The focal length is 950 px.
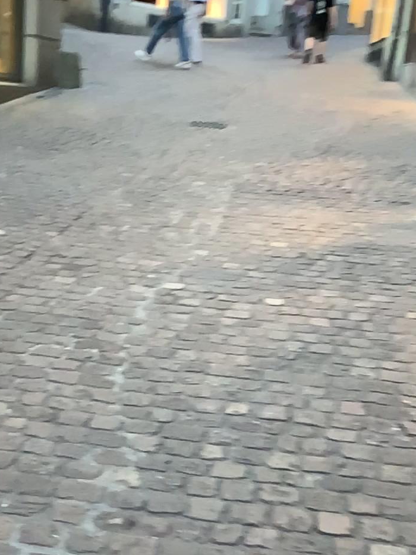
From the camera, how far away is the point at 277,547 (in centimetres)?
216

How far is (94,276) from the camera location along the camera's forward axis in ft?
13.9

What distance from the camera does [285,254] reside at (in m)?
4.80

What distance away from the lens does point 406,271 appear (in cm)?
460

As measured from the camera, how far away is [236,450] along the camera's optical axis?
2.65 metres

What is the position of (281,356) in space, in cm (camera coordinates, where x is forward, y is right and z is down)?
(340, 26, 28)

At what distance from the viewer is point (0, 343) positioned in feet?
11.0

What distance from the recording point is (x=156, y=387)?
306 centimetres

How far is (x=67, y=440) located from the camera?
263cm

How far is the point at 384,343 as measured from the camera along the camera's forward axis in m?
3.60

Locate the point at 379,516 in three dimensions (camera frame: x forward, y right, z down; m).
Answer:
(2.32, 0.42, 0.59)
